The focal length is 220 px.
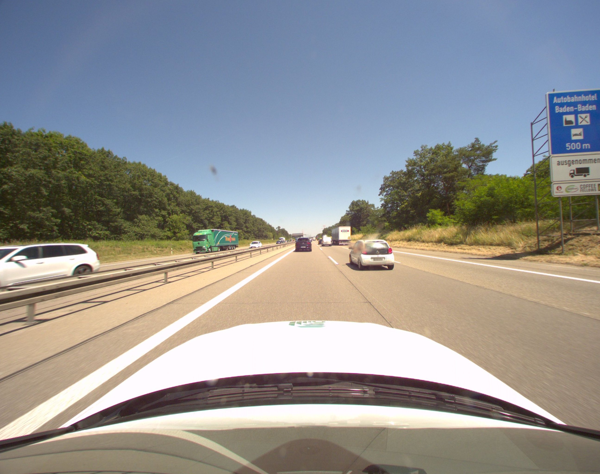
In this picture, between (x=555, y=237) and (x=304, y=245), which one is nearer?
(x=555, y=237)

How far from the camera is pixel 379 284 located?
7.29 metres

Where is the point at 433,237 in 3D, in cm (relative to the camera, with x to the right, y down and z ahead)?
(1607, 28, 2799)

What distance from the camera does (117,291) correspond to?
7059 mm

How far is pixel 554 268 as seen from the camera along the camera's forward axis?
33.2ft

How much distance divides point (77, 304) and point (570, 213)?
26522 mm

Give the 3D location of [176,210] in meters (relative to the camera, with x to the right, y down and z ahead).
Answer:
(-34.73, -6.73, 61.32)

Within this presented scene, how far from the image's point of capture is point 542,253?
13985mm

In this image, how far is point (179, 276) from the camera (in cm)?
977

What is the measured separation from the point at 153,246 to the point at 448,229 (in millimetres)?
45005

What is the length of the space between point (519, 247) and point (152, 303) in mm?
21694

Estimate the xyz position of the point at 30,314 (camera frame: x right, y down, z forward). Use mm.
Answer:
(-5959, 1701, 4890)

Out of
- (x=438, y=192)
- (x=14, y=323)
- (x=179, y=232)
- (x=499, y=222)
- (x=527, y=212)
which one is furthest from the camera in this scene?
(x=179, y=232)

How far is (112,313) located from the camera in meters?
4.84

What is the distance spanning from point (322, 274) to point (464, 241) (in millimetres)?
19558

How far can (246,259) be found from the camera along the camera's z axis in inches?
719

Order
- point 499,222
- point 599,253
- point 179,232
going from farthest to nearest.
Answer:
point 179,232
point 499,222
point 599,253

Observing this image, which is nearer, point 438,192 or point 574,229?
point 574,229

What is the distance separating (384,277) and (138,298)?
7976mm

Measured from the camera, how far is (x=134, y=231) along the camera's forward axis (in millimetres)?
46182

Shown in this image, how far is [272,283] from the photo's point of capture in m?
7.77

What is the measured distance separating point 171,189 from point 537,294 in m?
69.7

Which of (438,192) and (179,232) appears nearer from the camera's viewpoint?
(438,192)
